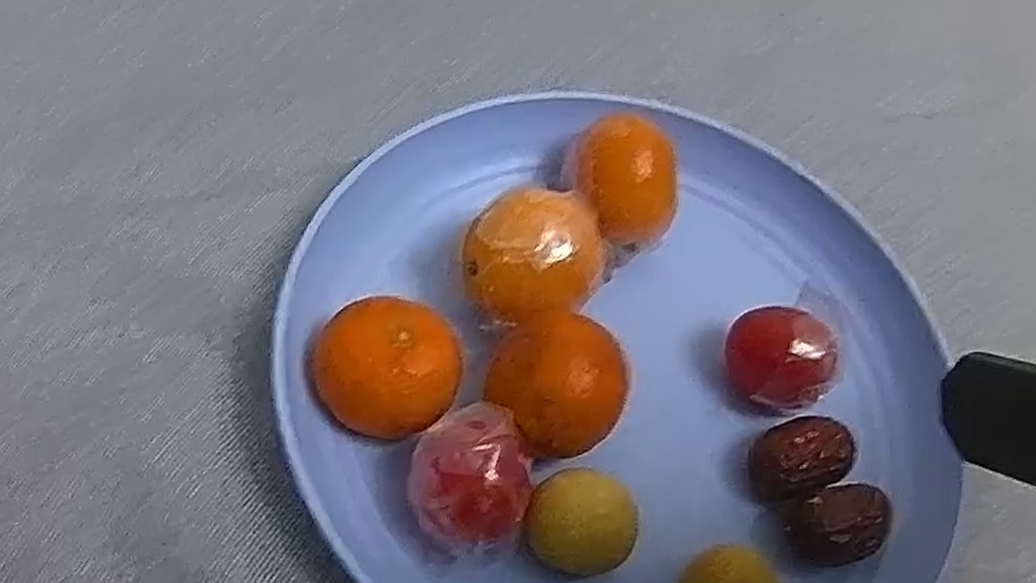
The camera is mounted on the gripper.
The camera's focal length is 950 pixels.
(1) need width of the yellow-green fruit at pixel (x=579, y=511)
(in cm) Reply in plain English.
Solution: 2.8 cm
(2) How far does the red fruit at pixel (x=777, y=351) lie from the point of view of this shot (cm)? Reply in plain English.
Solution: It's 25.0 cm away.
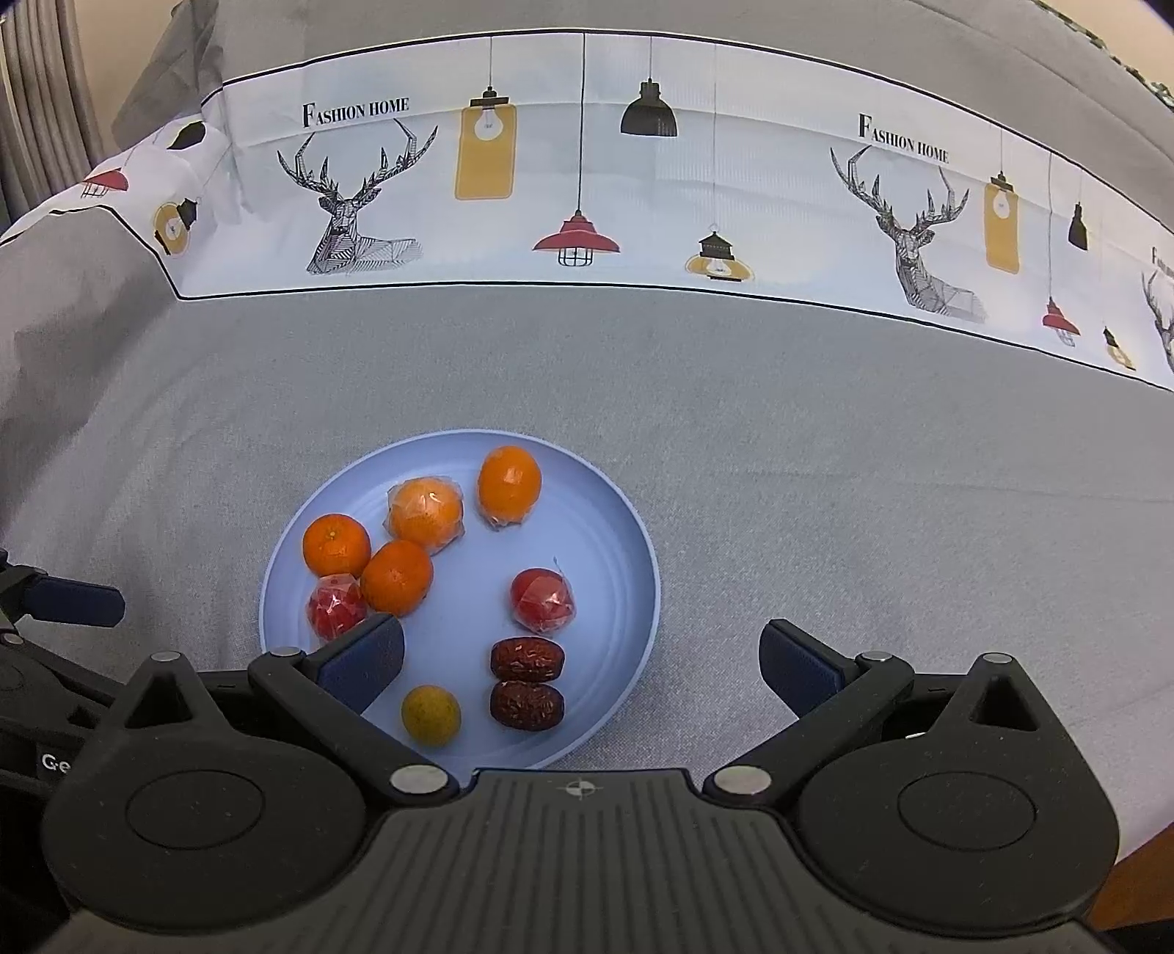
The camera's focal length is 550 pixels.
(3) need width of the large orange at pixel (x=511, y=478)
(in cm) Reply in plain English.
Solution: 3.4 cm
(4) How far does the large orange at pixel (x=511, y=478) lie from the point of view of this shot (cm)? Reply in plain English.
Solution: It's 28.6 cm away.
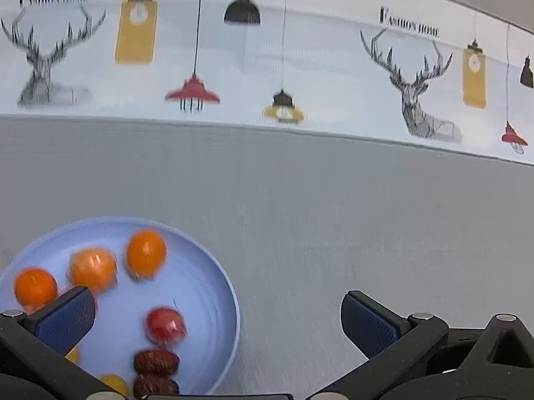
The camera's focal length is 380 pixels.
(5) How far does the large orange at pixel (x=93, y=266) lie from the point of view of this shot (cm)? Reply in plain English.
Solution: It's 28.9 cm away.
